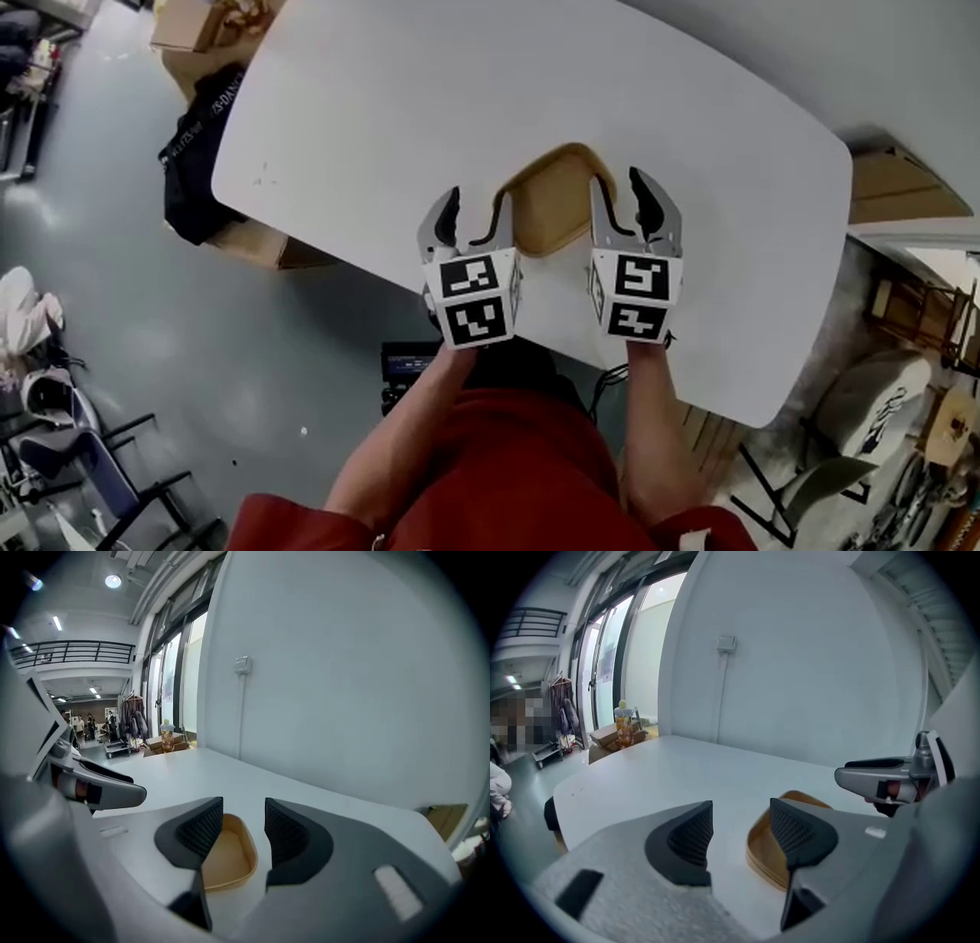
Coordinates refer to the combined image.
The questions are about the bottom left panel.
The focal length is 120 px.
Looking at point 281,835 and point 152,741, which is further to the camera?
point 152,741

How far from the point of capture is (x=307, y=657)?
0.386 meters

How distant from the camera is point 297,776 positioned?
481 mm

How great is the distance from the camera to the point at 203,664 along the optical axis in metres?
0.679

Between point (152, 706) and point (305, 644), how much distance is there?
3.264 m

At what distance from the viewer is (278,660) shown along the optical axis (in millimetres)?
452

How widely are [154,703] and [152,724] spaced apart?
1.789 ft

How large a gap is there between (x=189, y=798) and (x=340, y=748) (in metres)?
0.556

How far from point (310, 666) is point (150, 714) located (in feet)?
10.812

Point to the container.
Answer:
[231, 858]

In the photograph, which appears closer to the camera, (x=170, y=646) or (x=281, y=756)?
(x=281, y=756)

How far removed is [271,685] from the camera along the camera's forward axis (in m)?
0.496

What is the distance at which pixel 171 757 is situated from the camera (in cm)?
55.7

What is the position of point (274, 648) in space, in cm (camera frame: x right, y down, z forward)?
(14.0, -45.0, 44.8)

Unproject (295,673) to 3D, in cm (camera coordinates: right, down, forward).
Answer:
(21.9, -29.8, 42.8)

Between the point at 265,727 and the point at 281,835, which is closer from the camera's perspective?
the point at 281,835

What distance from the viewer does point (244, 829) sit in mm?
160

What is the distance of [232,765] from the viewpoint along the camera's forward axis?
530 millimetres
